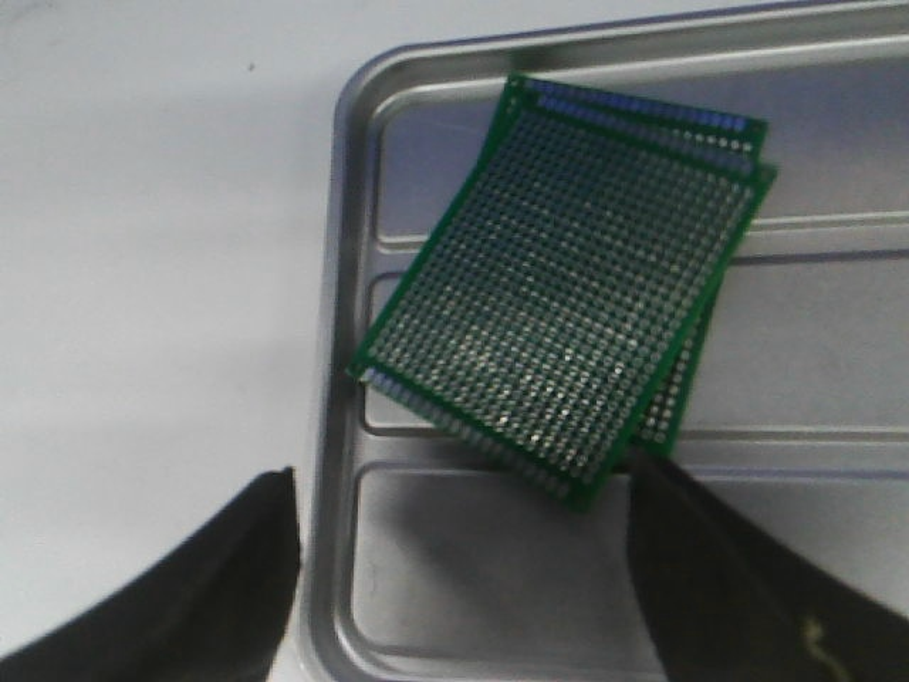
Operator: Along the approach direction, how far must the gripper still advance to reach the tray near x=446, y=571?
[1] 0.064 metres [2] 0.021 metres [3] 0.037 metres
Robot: 2
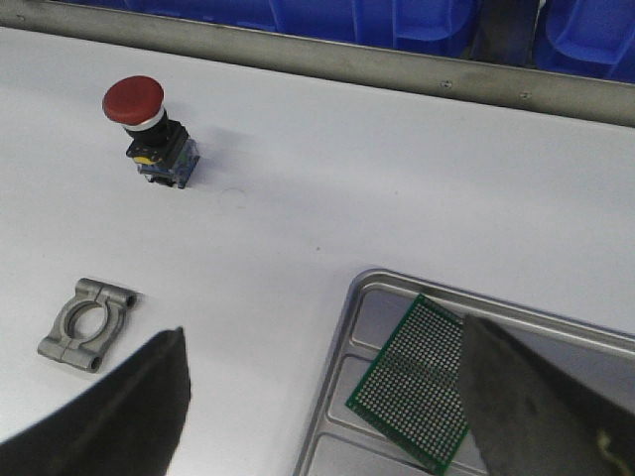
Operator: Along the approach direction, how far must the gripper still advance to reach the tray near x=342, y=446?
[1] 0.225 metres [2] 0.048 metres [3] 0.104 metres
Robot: 3
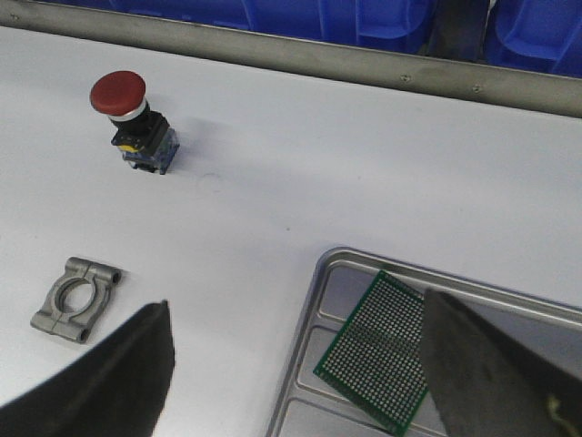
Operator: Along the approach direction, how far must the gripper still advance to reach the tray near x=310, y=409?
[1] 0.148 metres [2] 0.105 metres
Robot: 2
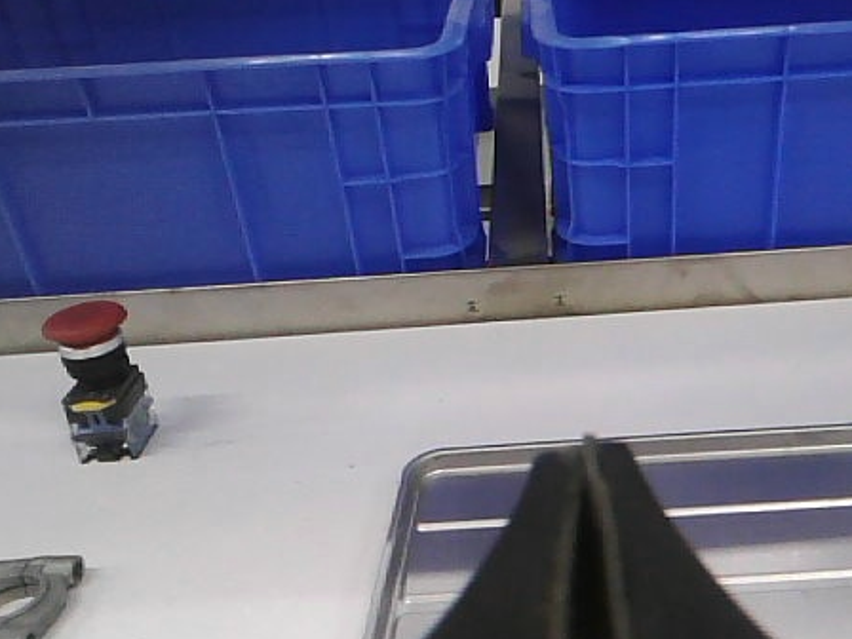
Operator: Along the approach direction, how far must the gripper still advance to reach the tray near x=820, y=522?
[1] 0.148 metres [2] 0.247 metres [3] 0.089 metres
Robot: 2
